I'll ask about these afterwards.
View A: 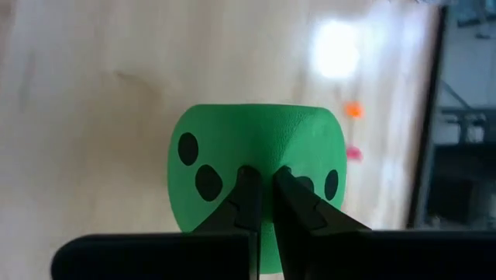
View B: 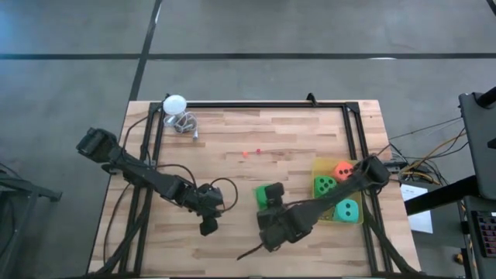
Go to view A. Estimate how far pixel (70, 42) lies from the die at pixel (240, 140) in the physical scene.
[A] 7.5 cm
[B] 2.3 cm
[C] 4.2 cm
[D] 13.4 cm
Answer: [D]
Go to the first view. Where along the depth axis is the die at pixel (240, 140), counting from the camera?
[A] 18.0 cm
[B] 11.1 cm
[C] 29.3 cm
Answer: [B]
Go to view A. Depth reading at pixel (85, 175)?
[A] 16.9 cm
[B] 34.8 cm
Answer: [A]
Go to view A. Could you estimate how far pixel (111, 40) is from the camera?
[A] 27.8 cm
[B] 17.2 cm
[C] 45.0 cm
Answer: [B]
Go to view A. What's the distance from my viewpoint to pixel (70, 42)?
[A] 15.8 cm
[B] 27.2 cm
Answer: [A]
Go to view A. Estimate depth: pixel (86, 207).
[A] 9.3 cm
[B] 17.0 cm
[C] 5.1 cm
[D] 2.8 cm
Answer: [B]
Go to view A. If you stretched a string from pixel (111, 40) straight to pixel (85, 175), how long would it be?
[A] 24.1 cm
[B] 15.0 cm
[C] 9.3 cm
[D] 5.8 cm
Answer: [C]
